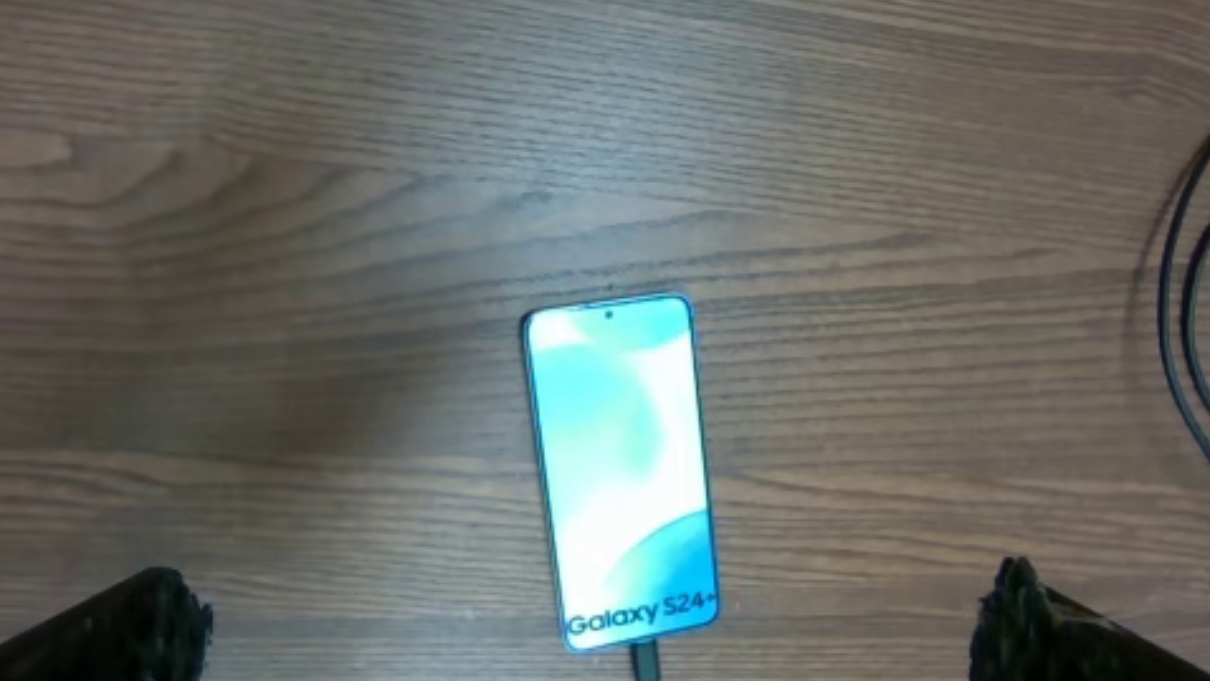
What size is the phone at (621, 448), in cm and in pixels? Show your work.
Actual size ≈ 15.7 cm
Edge pixels: (605, 303), (644, 638)
Size in the image = √((644 − 605)² + (638 − 303)²) = 337 px
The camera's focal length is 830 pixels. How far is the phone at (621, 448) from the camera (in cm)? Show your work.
Depth = focal length × actual size ÷ size in the image = 830 × 15.7 ÷ 337 = 38.7 cm
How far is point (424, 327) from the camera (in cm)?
35.1
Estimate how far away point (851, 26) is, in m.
0.377
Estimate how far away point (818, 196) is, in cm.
38.2
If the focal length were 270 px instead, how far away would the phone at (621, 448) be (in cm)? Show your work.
Depth = focal length × actual size ÷ size in the image = 270 × 15.7 ÷ 337 = 12.6 cm
